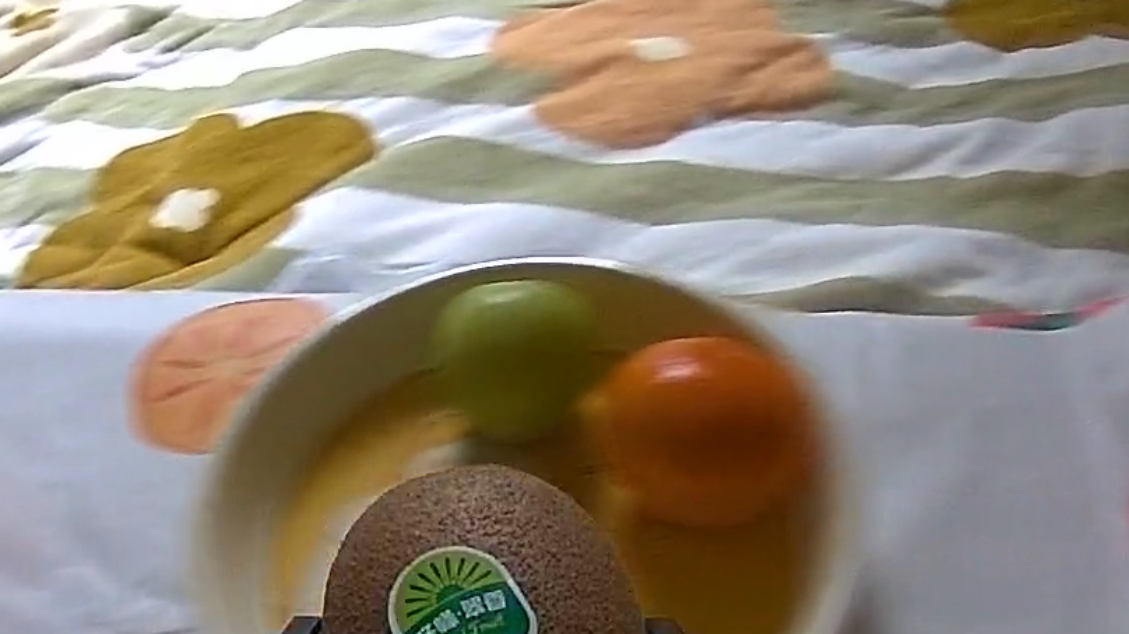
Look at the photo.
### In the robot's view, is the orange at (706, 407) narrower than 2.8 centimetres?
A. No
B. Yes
A

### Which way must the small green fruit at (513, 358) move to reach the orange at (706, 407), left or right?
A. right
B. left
A

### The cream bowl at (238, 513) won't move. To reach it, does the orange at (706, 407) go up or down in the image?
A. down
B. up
A

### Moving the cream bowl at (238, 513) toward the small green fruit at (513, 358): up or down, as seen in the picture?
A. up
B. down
A

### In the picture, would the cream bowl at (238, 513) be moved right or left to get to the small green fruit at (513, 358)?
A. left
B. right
B

